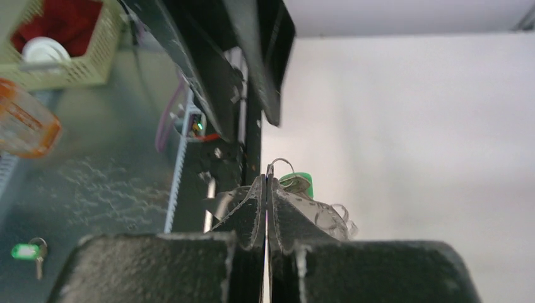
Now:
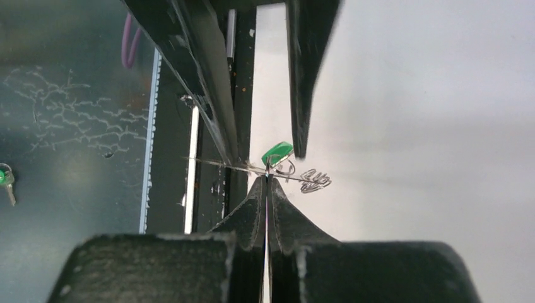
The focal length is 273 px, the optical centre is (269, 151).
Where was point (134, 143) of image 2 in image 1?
[157, 215]
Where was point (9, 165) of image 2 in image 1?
[45, 240]
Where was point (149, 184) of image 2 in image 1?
hidden
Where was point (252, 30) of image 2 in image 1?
[258, 120]
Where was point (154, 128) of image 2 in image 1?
[175, 202]
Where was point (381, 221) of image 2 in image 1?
hidden
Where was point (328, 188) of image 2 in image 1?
hidden
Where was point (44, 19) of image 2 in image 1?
[99, 123]
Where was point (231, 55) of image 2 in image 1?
[242, 141]
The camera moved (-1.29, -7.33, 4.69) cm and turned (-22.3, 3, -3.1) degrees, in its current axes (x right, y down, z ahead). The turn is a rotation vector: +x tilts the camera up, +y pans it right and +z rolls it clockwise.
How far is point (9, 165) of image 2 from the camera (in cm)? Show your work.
Match in image 1: (45, 240)
Lens distortion: small
Corrected for the turn = (45, 240) rotated by (22.3, -3, 3.1) degrees = (28, 120)
Shift in y = 120 - 165 = -45 px
Pixels from centre = 120 - 151 = -31 px
Depth = (focal length * move down - pixels from centre * move ahead) / shift = (273 * (-7.33) - (-31) * 4.69) / (-45) = (-2001.09 - (-145.39)) / (-45) = -1855.7 / (-45) = 41.2 cm
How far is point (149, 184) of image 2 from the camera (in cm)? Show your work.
Match in image 1: hidden, so can't triangulate
Estimated depth ~ 42.4 cm
